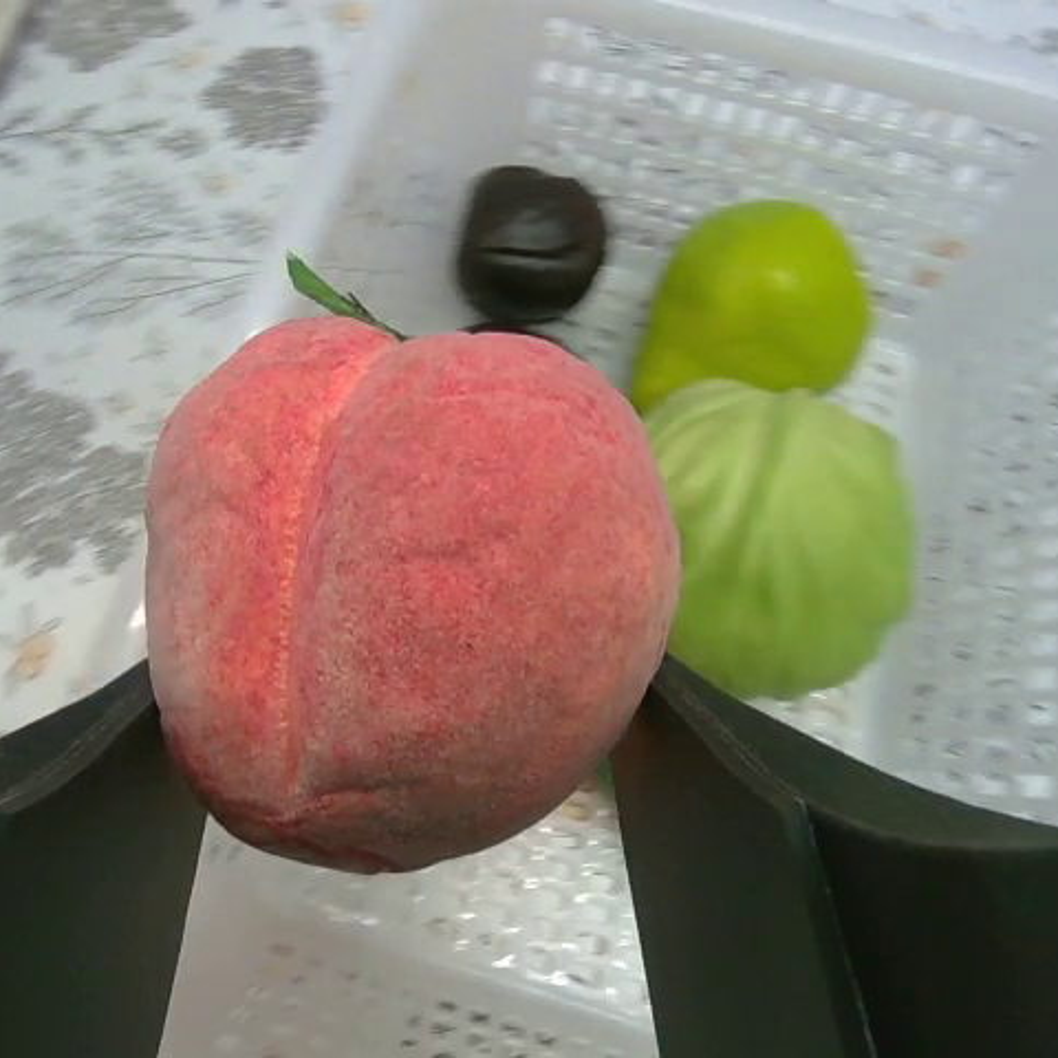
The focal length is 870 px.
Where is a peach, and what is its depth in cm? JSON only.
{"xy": [413, 563], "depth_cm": 9.7}
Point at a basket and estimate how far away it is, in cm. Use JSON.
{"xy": [966, 164], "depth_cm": 28.5}
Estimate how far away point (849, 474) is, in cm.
23.6
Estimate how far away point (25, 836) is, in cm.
7.3
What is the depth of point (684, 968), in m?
0.102
